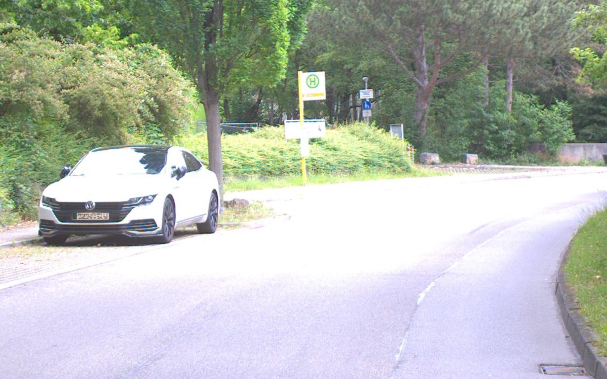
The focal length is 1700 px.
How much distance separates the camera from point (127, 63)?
34.4 metres

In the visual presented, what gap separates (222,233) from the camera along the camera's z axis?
2688cm

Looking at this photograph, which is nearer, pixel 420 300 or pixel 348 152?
pixel 420 300

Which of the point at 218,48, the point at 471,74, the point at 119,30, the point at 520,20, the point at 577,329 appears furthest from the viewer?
the point at 471,74

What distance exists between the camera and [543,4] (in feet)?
227

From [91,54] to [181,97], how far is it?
335 centimetres

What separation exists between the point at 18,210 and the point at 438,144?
50377 mm

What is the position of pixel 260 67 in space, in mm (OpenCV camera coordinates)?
(-774, -2193, 30680)

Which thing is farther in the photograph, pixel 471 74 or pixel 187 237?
pixel 471 74

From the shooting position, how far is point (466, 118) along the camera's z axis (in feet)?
257

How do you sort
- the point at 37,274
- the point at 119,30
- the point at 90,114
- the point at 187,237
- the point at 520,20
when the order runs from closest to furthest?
the point at 37,274 → the point at 187,237 → the point at 90,114 → the point at 119,30 → the point at 520,20

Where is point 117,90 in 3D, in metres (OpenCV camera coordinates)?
(-3.66, -1.94, 33.32)

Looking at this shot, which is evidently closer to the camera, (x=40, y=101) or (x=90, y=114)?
(x=40, y=101)

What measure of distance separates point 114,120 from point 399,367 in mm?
24209

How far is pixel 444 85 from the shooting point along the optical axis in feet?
250

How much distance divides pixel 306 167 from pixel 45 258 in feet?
103

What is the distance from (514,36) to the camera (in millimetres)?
70576

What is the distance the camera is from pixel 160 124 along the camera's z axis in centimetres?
3767

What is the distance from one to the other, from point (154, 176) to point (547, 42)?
1930 inches

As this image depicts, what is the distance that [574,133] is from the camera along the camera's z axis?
256ft

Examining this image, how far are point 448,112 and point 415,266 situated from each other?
59.0 m

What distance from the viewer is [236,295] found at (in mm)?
16912

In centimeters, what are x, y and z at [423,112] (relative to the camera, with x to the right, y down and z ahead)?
(540, -344, 7650)
